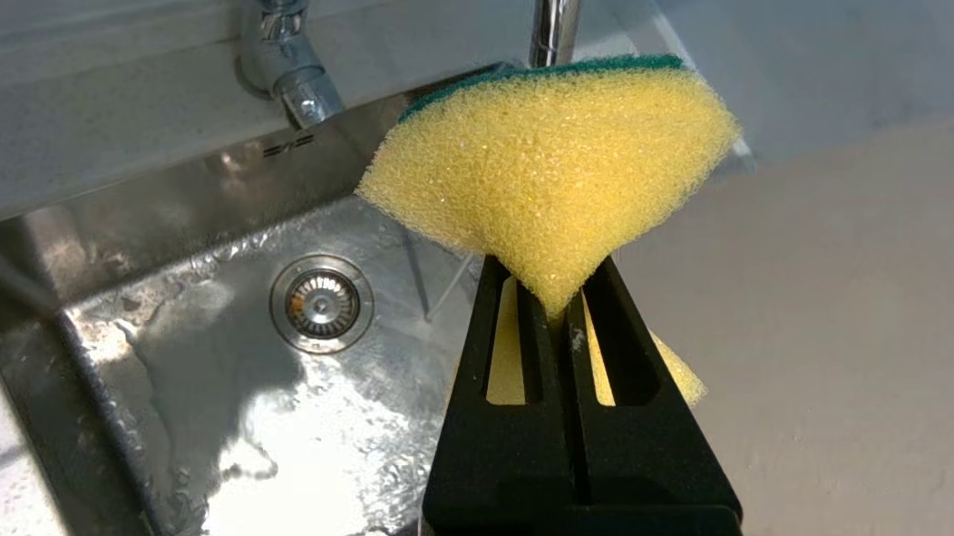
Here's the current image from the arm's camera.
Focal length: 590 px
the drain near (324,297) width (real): 10.7 cm
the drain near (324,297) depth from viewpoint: 65.0 cm
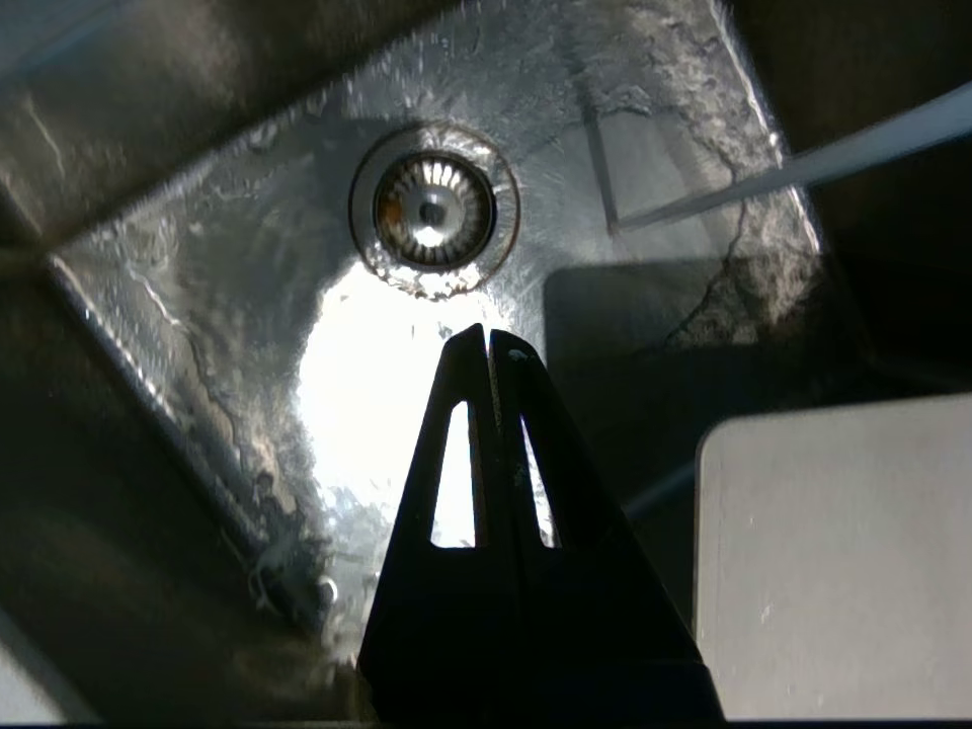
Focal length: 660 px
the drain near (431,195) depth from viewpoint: 42.4 cm
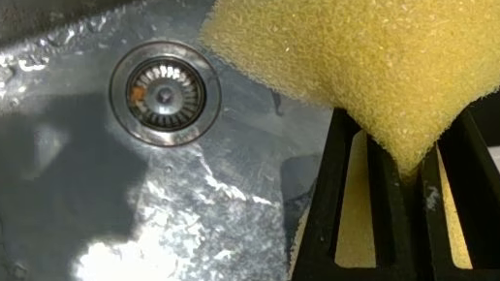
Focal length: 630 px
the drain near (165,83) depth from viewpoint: 64.4 cm
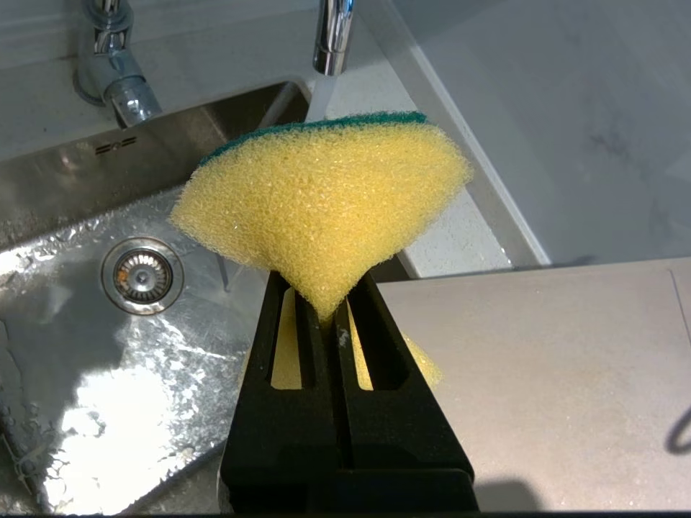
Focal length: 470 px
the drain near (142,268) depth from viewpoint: 64.9 cm
